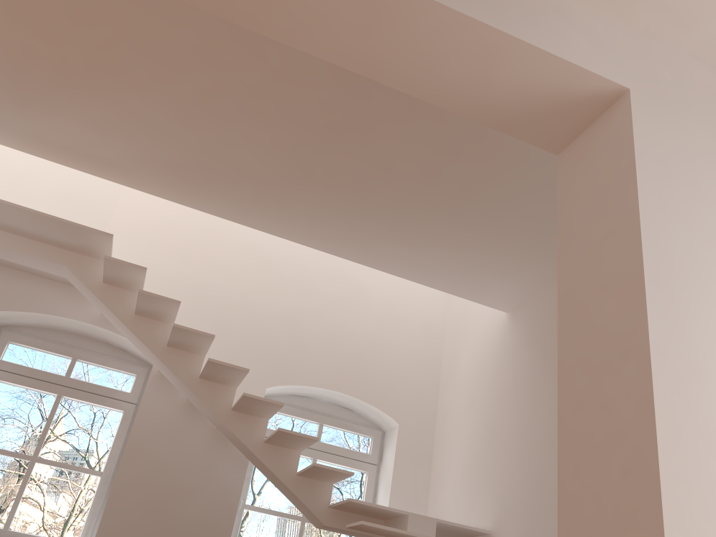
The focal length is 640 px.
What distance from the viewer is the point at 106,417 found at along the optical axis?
278 inches

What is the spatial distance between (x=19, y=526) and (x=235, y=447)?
2.76 metres

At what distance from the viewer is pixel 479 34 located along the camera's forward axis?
260 cm

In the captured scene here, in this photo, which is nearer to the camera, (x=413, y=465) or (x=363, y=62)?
(x=363, y=62)

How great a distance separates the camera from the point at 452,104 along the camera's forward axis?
2.95 m

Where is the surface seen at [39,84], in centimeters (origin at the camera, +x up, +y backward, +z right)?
(112, -388, -193)

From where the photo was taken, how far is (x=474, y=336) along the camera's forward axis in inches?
234

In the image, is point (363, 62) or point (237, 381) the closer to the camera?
point (363, 62)

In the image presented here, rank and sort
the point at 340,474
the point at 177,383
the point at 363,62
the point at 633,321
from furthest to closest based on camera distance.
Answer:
the point at 177,383 > the point at 340,474 > the point at 363,62 > the point at 633,321

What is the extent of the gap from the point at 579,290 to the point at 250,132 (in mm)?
2273

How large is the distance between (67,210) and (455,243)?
3.50m

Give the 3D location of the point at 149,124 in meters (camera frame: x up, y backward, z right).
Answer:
(0.91, -4.05, -1.32)

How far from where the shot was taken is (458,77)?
2813mm

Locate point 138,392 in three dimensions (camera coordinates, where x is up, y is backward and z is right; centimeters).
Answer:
(-109, -560, -193)

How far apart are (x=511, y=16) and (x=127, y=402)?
4496 millimetres

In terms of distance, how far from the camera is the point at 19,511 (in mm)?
6417

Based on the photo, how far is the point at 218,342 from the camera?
571 cm

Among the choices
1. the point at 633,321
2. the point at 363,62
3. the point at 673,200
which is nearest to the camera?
the point at 633,321

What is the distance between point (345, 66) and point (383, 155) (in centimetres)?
114

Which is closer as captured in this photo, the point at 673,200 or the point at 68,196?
the point at 673,200

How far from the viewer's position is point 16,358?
7.01 meters

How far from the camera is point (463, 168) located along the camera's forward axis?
3934mm

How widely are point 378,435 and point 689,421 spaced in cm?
442
